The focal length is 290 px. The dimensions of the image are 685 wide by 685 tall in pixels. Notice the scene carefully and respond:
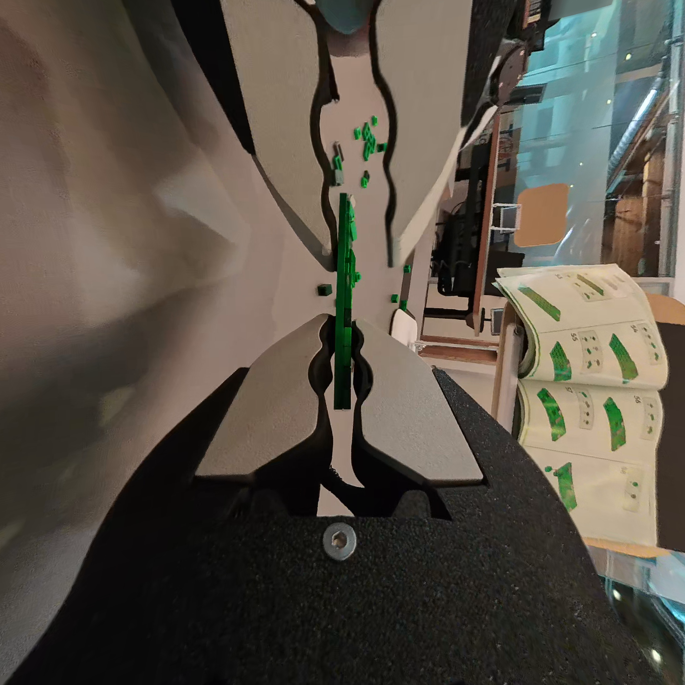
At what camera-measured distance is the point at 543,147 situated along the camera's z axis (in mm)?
3721

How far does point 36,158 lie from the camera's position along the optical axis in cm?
8.8

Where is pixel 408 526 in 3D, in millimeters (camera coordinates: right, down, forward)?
(12, 33, 51)

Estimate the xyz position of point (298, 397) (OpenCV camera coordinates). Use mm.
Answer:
(-13, 16, 83)

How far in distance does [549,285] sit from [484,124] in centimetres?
36.3

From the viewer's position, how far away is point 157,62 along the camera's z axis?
115 mm

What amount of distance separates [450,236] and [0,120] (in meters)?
2.306

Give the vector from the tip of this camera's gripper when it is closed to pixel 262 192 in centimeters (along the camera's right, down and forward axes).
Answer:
(-4.8, -8.0, 2.9)

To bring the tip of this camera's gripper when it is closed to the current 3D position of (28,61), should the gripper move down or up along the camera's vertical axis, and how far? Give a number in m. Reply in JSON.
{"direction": "up", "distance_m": 0.073}

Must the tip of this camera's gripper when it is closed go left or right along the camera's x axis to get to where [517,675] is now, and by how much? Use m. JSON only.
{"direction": "right", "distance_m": 0.022}

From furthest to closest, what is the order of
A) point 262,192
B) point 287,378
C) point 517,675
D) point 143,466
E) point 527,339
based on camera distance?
1. point 527,339
2. point 262,192
3. point 287,378
4. point 143,466
5. point 517,675

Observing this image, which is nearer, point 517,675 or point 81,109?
point 517,675

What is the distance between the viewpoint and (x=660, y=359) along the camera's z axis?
0.360 m

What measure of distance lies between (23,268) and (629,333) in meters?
0.535

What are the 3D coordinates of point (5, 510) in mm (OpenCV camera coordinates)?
(-105, 52, 90)

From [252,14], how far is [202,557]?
0.132m

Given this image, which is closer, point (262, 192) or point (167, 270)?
point (167, 270)

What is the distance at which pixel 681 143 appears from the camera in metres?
2.992

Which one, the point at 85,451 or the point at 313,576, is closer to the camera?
the point at 313,576

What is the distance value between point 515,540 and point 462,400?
0.036 meters

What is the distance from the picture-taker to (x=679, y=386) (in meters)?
0.371

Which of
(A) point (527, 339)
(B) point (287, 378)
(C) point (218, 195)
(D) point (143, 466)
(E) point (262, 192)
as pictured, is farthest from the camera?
(A) point (527, 339)

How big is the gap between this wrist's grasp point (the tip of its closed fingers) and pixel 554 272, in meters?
0.411

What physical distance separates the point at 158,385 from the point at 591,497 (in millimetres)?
505

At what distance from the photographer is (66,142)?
94 mm

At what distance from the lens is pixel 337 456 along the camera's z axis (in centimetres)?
30.7

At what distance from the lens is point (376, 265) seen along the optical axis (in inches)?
13.72
